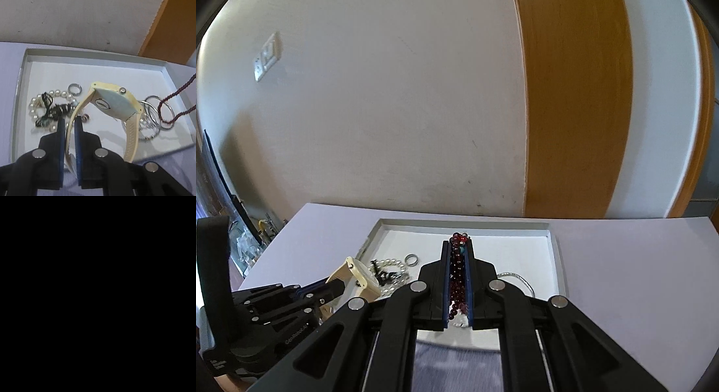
Between the cream watch located at [112, 103] and the surface at [103, 25], the nearer to the camera turns out to be the cream watch located at [112, 103].
Judging by eye, the surface at [100, 35] is 13.1 inches from the camera.
Looking at the surface at [1, 57] and the surface at [85, 178], the one further back is the surface at [1, 57].
Of the surface at [65, 58] and the surface at [29, 107], the camera is farther from the surface at [65, 58].
The z-distance from the camera to the surface at [66, 73] is 10.7 inches.
The real-world distance between the cream watch located at [112, 103] and the surface at [85, 178] is approximately 3.0 inches.
